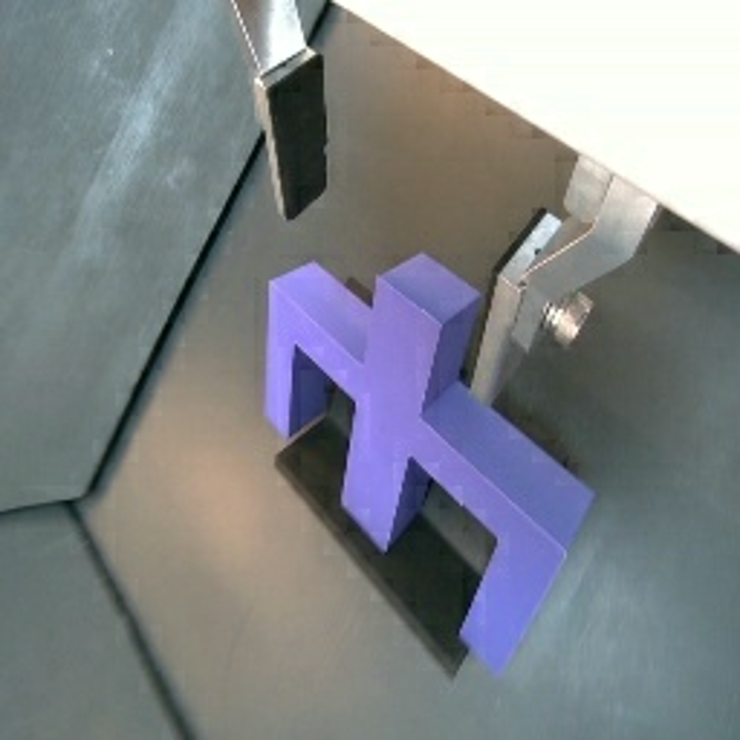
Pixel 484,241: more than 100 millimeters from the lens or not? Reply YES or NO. YES
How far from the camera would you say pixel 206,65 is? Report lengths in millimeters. about 315 millimeters
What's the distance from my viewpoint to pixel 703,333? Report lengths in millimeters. about 206 millimeters
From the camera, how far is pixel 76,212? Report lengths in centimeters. about 31.3 centimeters
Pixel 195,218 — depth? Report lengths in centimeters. about 32.9 centimeters
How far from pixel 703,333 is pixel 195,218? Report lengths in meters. about 0.314 meters
